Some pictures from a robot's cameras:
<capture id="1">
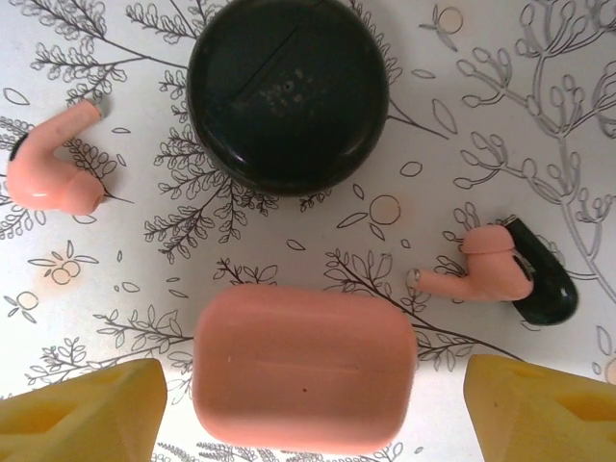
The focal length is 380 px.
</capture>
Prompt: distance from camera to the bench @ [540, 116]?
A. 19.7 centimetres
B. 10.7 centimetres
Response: B

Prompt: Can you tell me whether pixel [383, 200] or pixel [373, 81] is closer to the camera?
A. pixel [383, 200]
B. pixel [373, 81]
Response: B

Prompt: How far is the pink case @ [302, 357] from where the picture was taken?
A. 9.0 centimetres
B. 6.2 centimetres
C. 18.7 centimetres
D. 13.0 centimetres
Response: A

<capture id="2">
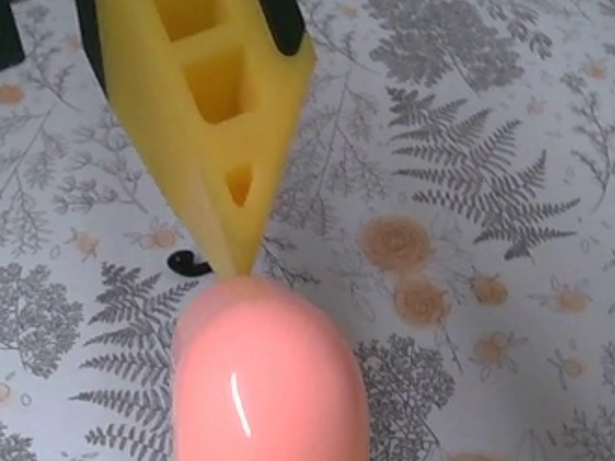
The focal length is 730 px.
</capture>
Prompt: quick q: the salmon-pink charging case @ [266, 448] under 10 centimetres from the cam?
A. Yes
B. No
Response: A

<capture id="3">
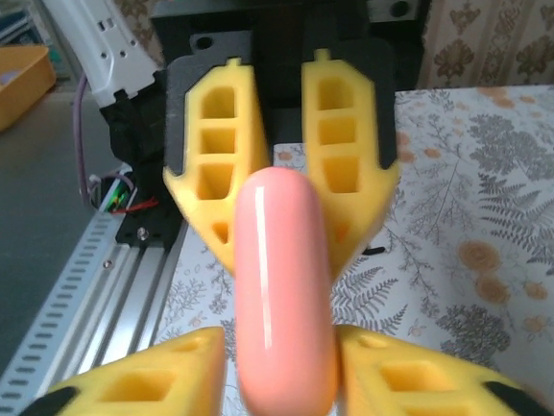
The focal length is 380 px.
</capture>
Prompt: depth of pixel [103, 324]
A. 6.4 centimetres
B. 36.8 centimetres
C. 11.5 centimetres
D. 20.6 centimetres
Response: B

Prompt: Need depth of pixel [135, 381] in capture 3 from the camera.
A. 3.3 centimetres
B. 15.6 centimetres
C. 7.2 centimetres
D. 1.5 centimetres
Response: C

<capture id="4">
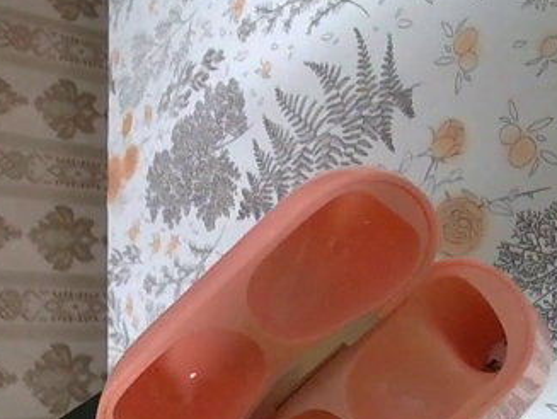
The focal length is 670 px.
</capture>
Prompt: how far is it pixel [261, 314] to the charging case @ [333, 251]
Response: 1.3 centimetres.

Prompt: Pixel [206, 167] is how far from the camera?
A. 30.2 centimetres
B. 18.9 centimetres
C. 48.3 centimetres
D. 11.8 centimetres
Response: C

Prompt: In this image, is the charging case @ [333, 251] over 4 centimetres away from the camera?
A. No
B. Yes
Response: B

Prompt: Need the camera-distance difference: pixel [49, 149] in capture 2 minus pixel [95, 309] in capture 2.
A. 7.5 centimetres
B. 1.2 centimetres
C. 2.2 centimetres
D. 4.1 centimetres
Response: A

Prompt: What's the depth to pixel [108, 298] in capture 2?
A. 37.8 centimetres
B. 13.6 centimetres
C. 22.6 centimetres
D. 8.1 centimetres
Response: A

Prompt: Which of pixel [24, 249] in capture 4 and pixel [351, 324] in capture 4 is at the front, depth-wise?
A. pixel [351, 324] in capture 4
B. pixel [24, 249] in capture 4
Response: A

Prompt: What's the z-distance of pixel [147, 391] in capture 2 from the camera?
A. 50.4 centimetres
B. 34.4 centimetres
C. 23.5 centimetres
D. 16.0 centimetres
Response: B

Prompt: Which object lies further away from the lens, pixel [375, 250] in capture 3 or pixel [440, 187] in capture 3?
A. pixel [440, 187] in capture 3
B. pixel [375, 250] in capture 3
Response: A

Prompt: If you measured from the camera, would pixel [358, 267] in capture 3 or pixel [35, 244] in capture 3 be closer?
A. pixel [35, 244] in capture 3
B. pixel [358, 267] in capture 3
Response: B

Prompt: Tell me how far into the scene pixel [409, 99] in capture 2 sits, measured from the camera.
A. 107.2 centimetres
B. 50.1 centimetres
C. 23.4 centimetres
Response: B

